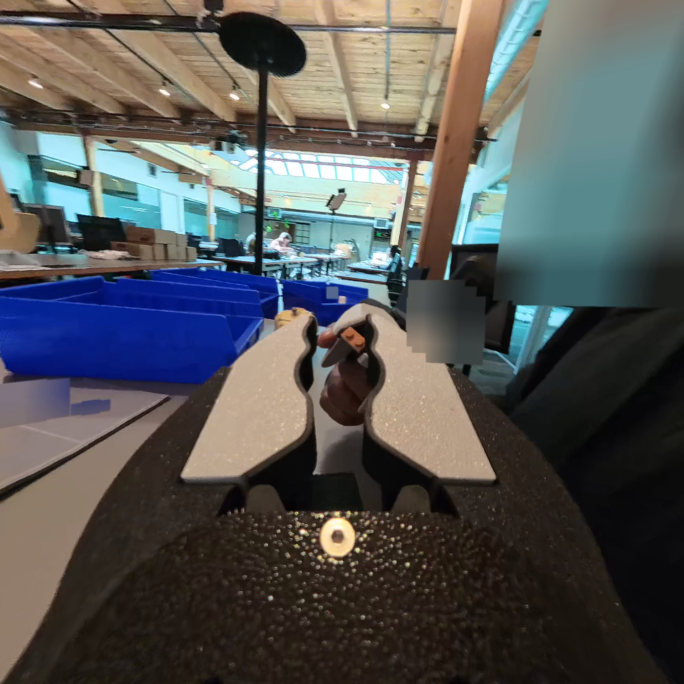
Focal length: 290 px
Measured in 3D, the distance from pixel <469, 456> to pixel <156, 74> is 21.9 feet.
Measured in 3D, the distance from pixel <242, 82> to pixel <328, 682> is 20.4 feet.
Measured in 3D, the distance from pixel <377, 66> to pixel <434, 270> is 12.8 feet.
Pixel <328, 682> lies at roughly 0.1 feet from the camera.
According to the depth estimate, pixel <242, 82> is 14.7 feet from the camera.
